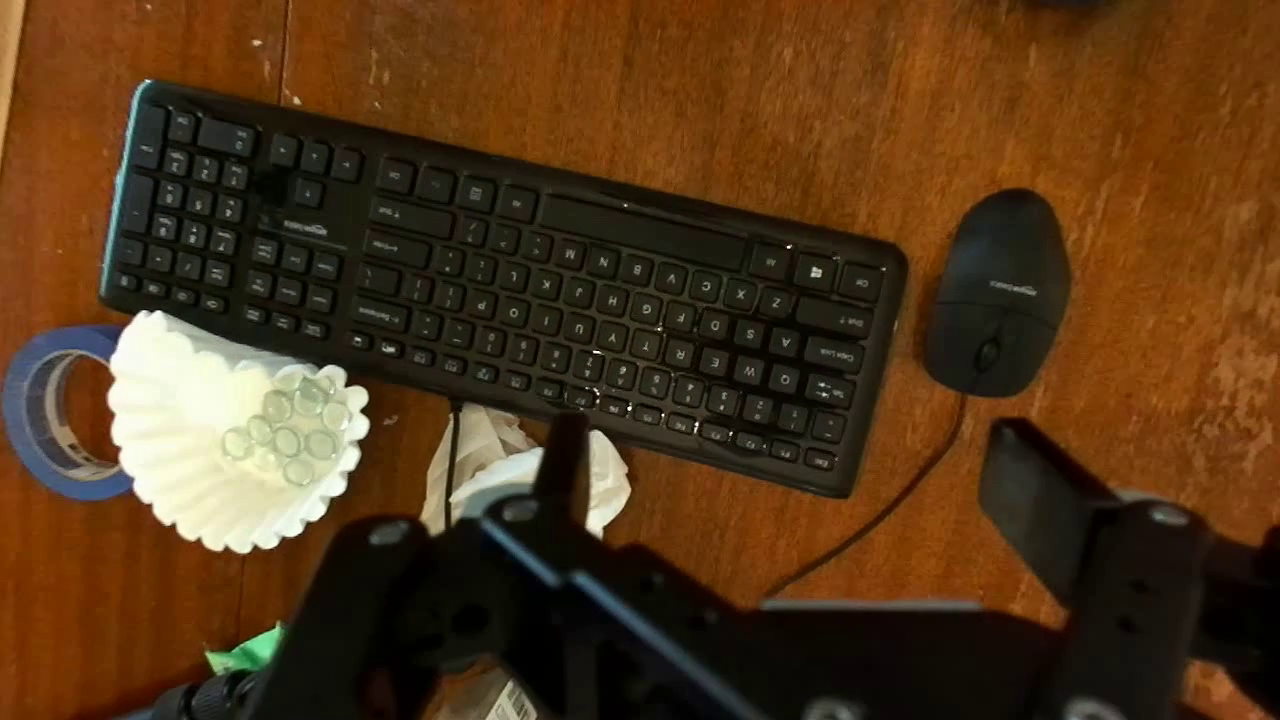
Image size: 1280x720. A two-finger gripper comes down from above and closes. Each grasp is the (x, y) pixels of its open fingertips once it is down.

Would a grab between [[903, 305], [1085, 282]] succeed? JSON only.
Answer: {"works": true}

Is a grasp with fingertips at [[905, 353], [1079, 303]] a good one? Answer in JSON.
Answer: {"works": true}

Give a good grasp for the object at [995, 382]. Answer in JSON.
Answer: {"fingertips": [[916, 272], [1076, 312]]}

